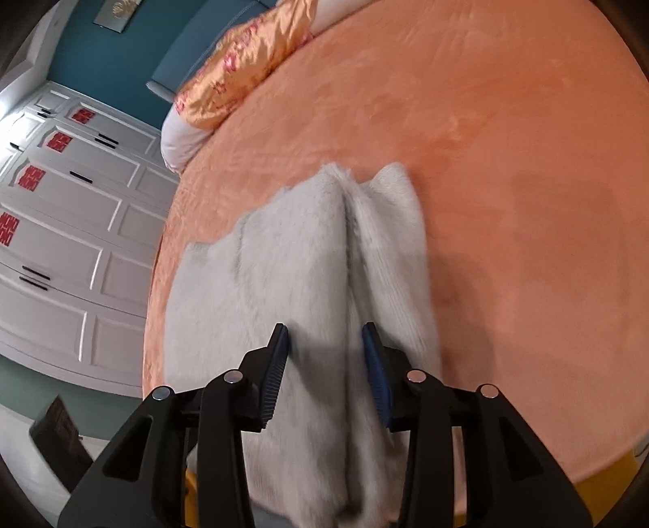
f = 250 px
Estimate the camera's range to the spot at pixel column 417, row 84.
Answer: 200 mm
What's the distance from my viewpoint to the spot at pixel column 111, row 264?
Answer: 1030 mm
Which is further into the scene, the spot at pixel column 417, row 141 or the spot at pixel column 358, row 191?
Answer: the spot at pixel column 417, row 141
Compute the depth of the spot at pixel column 269, row 274 in camera coordinates.
Answer: 158 mm
I need the actual distance from the spot at pixel column 398, row 420 to the spot at pixel column 269, row 274, not the on-screen one.
Answer: 119 mm
quick q: the spot at pixel column 398, row 420 under 30 mm from the cam? Return a boolean.
Answer: false
I want to know how far the spot at pixel column 528, row 239 is from the camera.
Answer: 106 mm
